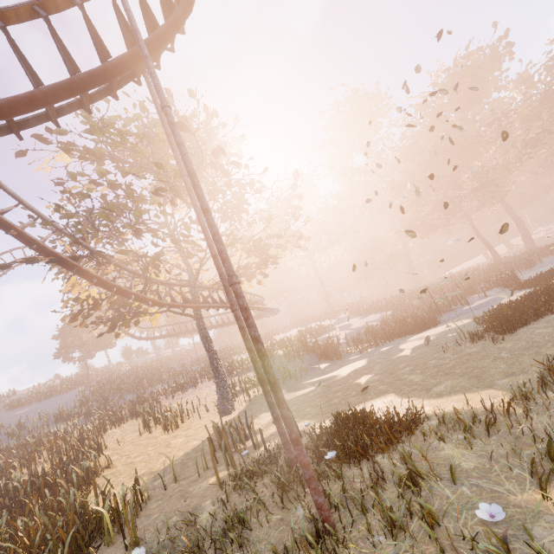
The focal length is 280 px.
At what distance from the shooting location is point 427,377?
28.1ft

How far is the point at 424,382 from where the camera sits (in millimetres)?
8297

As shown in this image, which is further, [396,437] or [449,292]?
[449,292]

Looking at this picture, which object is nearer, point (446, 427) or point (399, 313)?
point (446, 427)

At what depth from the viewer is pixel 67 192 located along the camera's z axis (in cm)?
1725

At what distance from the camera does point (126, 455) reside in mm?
14062

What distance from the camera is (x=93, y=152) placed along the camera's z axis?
1555cm

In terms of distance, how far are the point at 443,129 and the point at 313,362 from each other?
46.7 metres

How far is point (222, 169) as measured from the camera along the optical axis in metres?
12.5

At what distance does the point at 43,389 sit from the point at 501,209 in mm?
99418

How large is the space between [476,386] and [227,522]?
20.5ft

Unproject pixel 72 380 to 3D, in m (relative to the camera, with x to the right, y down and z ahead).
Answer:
(-35.54, 17.96, 48.09)

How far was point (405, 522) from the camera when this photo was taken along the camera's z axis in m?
3.21

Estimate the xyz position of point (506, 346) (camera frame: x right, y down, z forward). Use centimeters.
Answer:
(686, 208, 827)

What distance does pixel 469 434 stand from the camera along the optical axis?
477 cm

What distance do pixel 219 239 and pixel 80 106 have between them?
22.3 feet

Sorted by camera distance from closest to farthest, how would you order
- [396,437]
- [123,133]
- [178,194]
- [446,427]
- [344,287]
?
[446,427], [396,437], [178,194], [123,133], [344,287]

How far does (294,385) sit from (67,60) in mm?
16588

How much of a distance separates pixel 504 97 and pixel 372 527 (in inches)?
3290

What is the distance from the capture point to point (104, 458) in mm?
14695

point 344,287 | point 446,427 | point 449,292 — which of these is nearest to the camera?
point 446,427

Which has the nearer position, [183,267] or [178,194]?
[178,194]

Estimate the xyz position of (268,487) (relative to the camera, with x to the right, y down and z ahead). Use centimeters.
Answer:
(-16, 423, 555)
